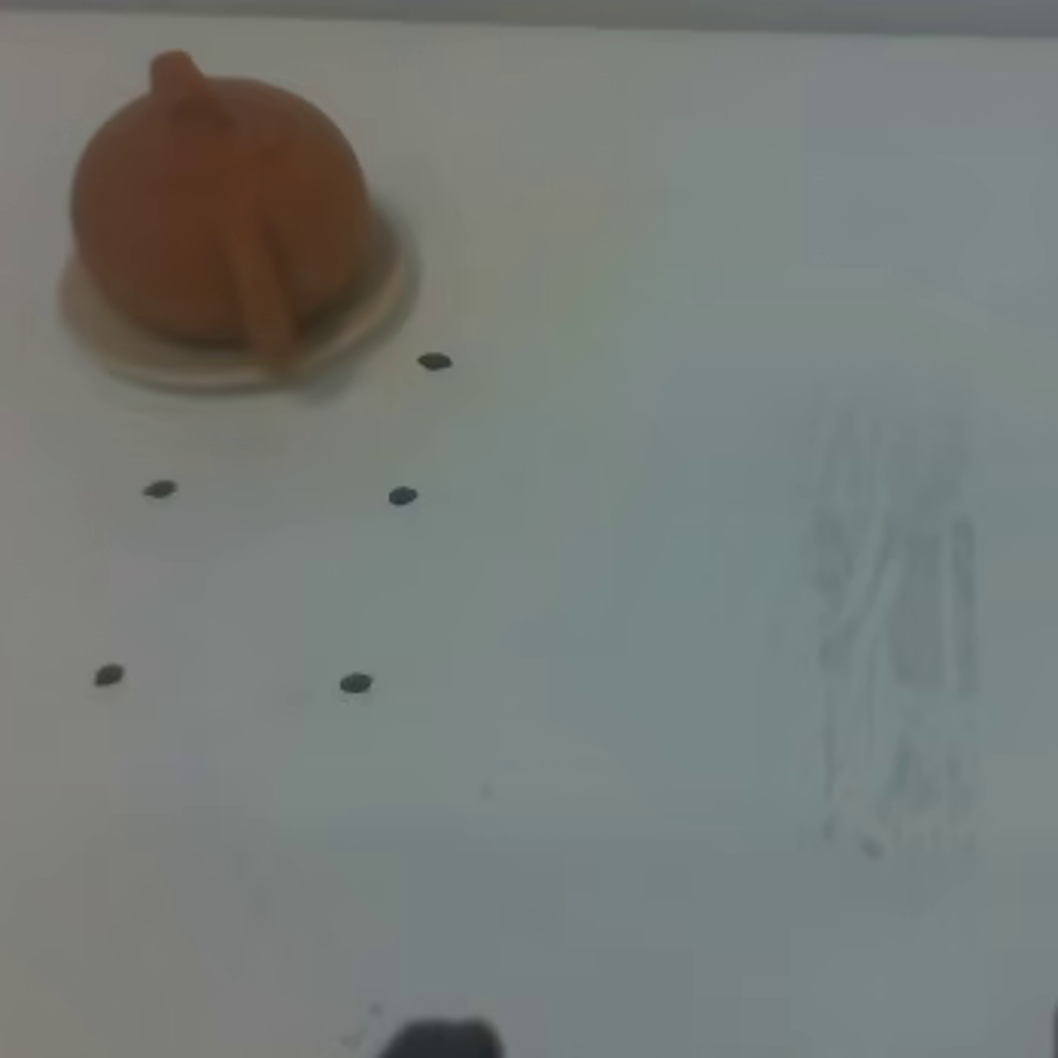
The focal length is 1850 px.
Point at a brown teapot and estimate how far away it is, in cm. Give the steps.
Pixel: (223, 226)
Edge pixels: (181, 339), (275, 88)
Apparent size = sqrt((275 - 181)**2 + (339 - 88)**2) = 268 px
Actual size ~ 7.9 cm
Depth = focal length * actual size / apparent size = 1850 * 7.9 / 268 = 54.5 cm
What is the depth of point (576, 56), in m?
0.681
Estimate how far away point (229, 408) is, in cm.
54.3
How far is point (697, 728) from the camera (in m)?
0.454
